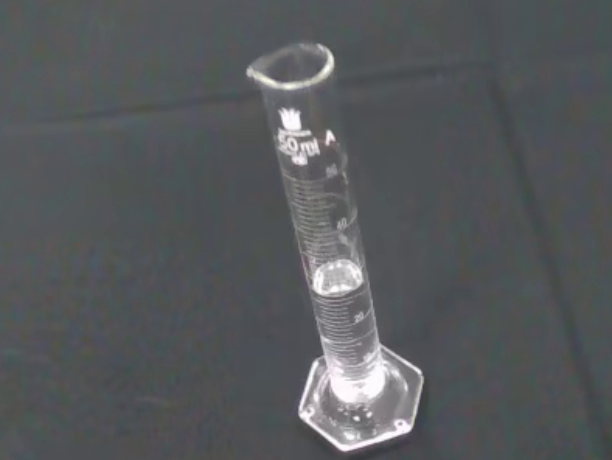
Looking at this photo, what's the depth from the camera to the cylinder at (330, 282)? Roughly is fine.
I'd say 40 cm.
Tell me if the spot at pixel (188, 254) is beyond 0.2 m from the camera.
Yes
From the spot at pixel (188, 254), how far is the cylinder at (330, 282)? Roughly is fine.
Approximately 18 cm.
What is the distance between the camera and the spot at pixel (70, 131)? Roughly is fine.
Estimated at 67 cm.
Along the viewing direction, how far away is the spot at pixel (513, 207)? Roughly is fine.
About 55 cm from the camera.
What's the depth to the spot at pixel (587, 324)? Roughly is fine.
48 cm or so.
